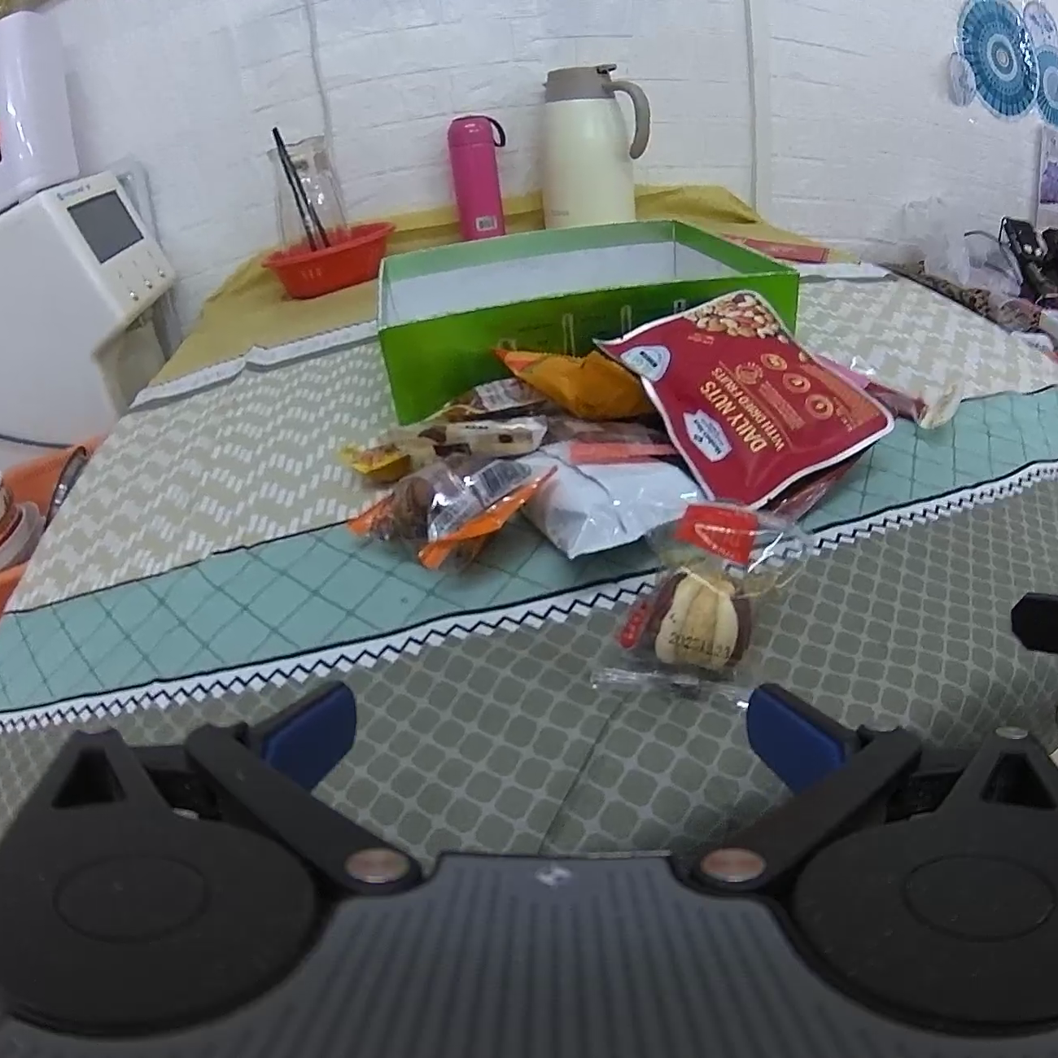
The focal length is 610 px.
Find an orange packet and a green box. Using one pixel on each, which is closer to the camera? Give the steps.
Orange packet: pixel (591, 387), depth ~ 30.1 cm
Green box: pixel (523, 310), depth ~ 34.0 cm
Depths: 30.1 < 34.0
Closer to the camera: orange packet
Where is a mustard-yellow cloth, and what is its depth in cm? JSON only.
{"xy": [247, 313], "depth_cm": 67.1}
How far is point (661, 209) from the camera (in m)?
0.844
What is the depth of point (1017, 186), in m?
0.926
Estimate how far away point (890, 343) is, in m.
0.430
